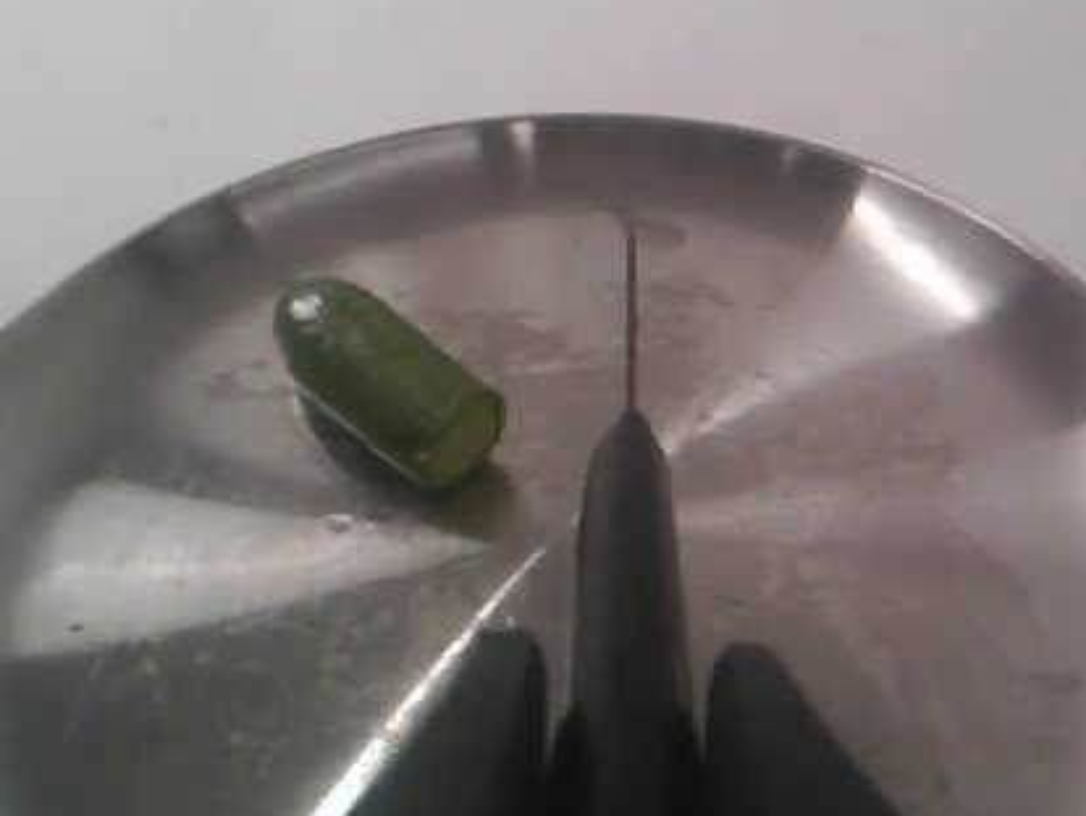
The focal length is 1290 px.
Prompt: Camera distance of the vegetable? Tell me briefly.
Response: The vegetable is at a depth of 25 cm.

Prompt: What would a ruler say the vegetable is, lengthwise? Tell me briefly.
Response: Physically, the vegetable is about 6 cm in length.

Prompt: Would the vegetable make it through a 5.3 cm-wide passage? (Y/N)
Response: Y

